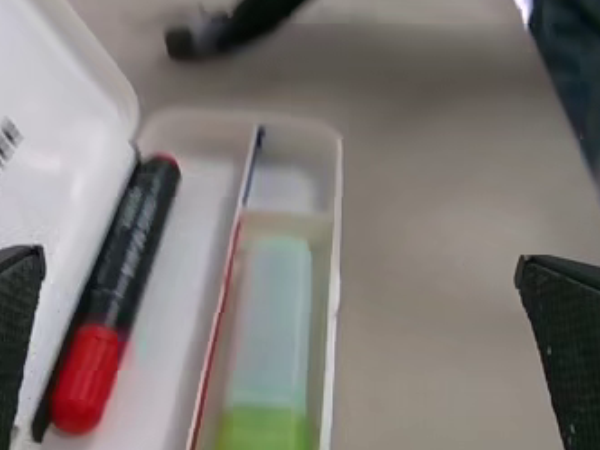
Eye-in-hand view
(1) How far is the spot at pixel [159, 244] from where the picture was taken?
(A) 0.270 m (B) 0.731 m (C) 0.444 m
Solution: (A)
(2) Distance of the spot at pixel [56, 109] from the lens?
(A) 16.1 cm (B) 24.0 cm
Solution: (B)
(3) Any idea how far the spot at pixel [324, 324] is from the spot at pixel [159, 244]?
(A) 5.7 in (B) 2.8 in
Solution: (B)
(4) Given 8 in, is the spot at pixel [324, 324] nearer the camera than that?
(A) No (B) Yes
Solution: (A)
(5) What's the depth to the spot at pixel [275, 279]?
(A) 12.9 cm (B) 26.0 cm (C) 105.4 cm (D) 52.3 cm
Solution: (B)
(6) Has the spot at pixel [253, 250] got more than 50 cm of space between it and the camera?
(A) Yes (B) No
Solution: (B)
